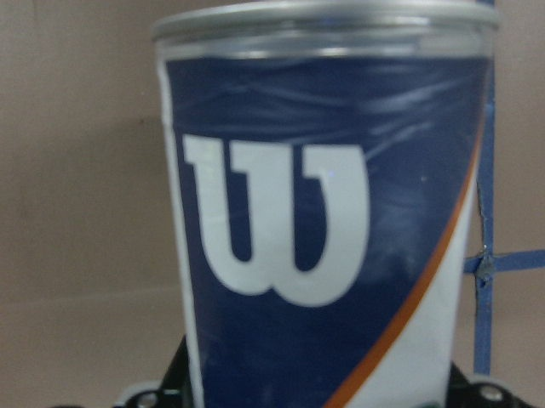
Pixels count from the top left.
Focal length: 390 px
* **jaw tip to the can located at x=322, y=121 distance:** 9.6 cm
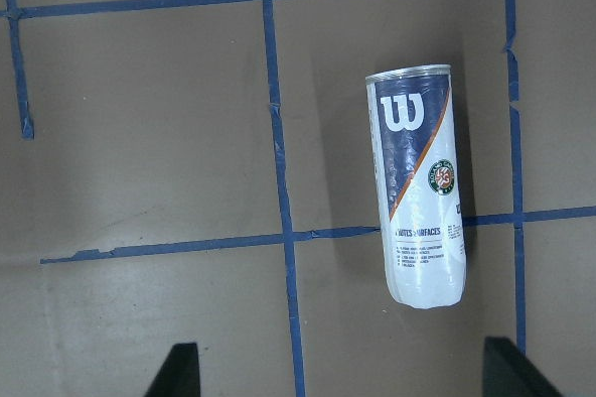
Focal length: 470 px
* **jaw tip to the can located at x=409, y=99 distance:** 27.9 cm
